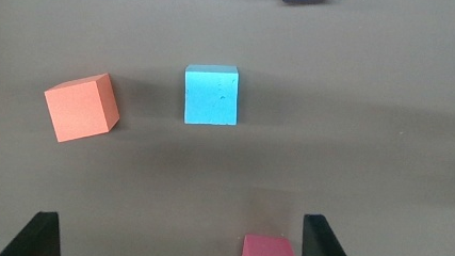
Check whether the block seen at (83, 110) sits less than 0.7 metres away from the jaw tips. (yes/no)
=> Yes
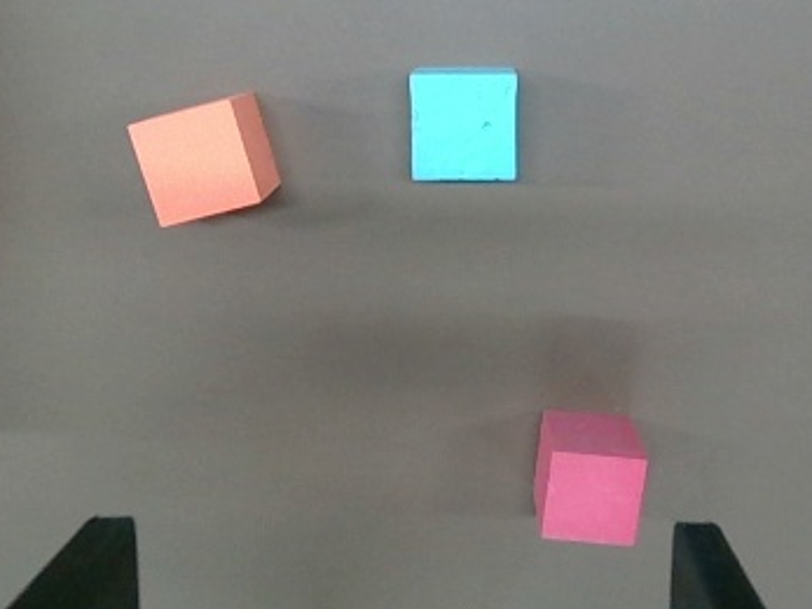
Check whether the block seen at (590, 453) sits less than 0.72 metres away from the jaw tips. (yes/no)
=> Yes
